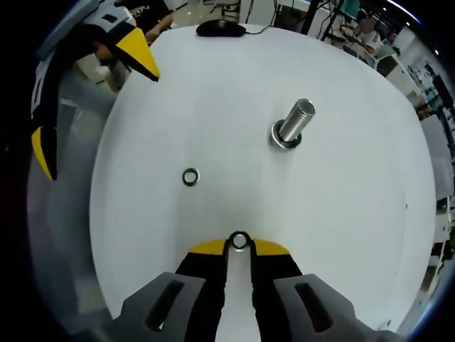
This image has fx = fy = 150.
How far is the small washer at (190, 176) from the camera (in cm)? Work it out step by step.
True span ≈ 1.9 cm
Opposite edges: (184, 183), (197, 170)
Apparent span = √((197 - 184)² + (183 - 170)²) = 18 px
Depth = focal length × true span / apparent span = 150 × 1.9 / 18 = 15.8 cm
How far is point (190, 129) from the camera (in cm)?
16.5
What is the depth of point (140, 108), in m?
0.172
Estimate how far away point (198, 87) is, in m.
0.181
